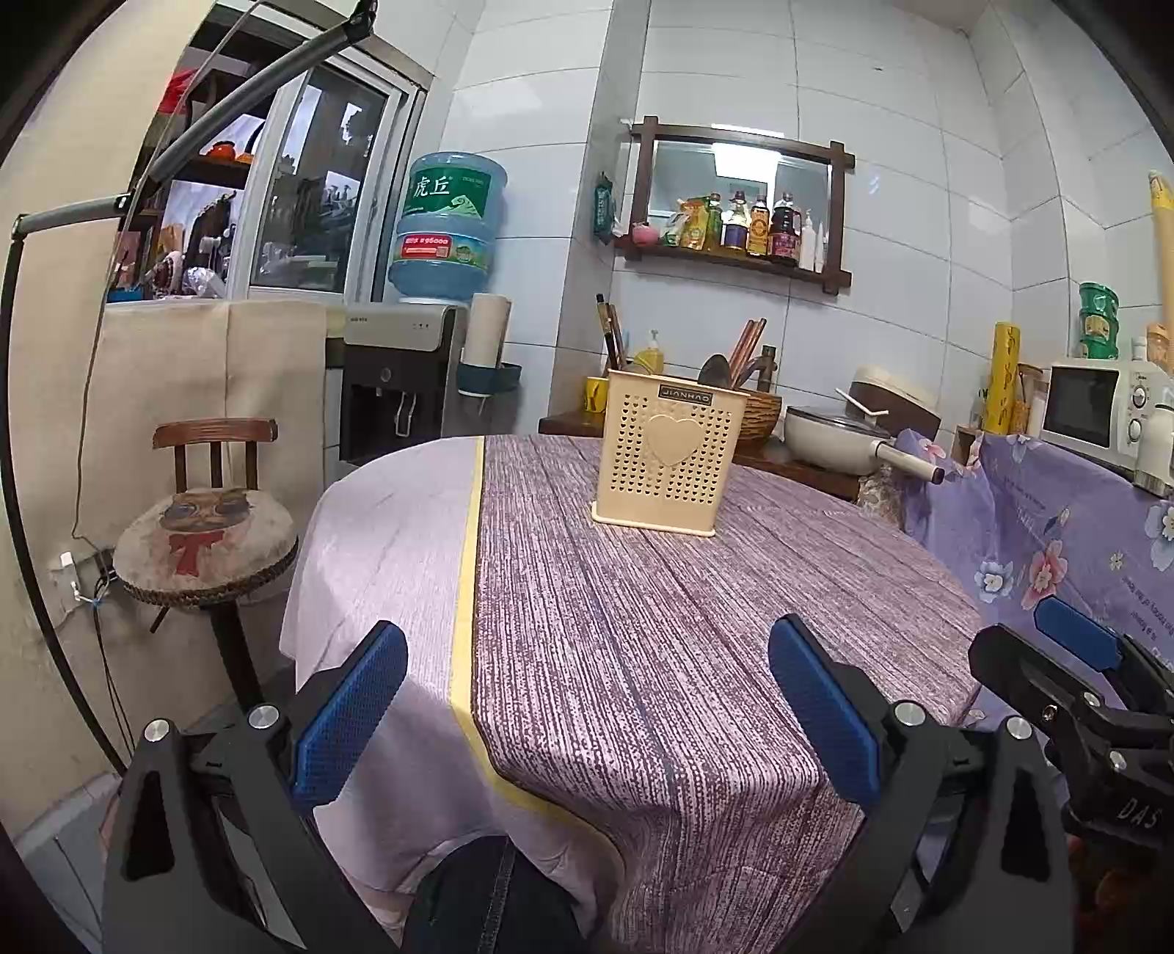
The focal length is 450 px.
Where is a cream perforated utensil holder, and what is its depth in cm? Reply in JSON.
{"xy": [666, 456], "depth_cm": 43.5}
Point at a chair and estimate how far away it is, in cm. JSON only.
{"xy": [206, 529], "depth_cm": 46.9}
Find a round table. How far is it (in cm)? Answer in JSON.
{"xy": [661, 646], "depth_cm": 26.5}
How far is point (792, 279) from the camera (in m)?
1.214
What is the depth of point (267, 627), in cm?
76.8
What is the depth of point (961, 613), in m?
0.324
